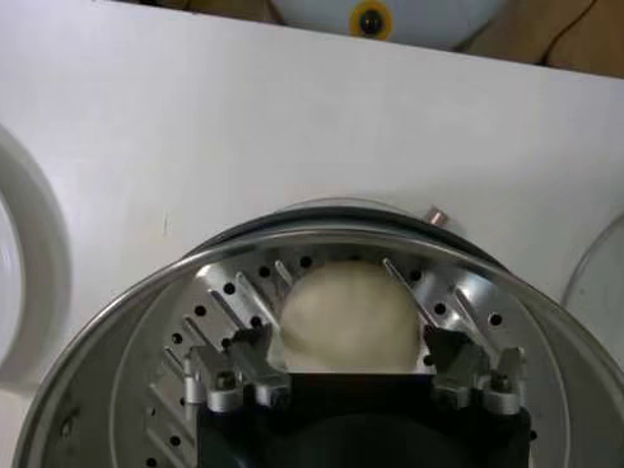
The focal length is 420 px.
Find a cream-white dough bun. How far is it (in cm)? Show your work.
Location: (350, 316)
Endpoints: (280, 316), (419, 316)
Apparent size = 419 - 280 = 139 px
True size ~ 7.3 cm
Depth = focal length * true size / apparent size = 420 * 7.3 / 139 = 22.1 cm
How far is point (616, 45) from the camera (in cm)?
100.5
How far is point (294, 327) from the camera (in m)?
0.215
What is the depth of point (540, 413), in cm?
25.0
